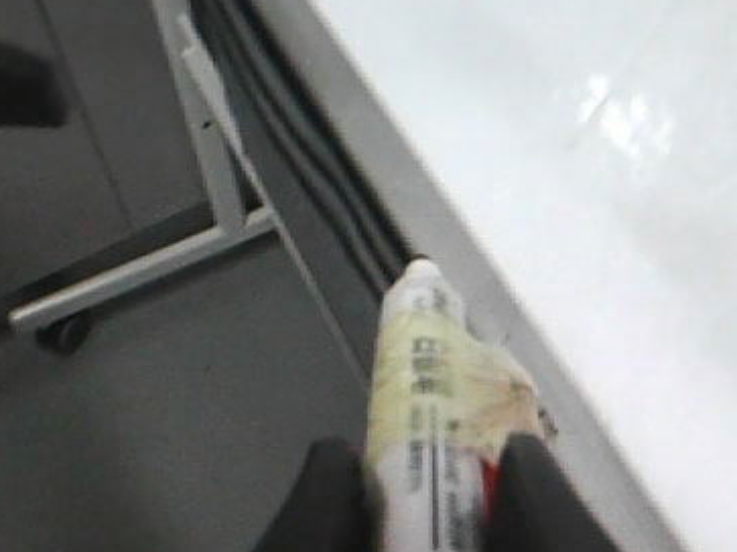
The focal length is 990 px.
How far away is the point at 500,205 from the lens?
30.8 centimetres

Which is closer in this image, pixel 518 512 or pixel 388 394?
pixel 518 512

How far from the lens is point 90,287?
1325 mm

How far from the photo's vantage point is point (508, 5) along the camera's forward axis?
0.319 meters

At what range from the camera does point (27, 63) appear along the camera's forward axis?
182mm

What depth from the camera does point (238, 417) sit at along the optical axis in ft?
4.199

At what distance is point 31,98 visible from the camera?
18.2 cm

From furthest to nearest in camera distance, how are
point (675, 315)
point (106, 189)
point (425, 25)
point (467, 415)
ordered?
point (106, 189) > point (425, 25) > point (675, 315) > point (467, 415)

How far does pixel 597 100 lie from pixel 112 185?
1026 millimetres

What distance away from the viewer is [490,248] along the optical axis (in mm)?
307

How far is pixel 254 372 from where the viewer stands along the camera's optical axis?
1.315 meters

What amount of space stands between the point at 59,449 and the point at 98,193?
322mm

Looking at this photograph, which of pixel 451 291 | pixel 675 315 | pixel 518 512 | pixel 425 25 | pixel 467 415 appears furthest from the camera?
pixel 425 25

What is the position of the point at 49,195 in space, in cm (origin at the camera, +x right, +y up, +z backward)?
(-37.8, 9.6, -121.4)

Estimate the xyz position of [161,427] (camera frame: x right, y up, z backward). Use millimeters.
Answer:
(-259, -190, -1282)

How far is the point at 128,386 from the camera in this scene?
1.320m

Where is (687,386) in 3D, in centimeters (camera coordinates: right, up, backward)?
(8.4, -2.9, -25.9)

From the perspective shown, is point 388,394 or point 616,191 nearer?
point 388,394

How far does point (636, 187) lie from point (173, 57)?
90.0cm

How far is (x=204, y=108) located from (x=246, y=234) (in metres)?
0.252

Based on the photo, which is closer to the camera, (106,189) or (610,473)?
(610,473)

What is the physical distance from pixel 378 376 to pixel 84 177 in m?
1.144

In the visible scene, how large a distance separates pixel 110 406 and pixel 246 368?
0.176 m
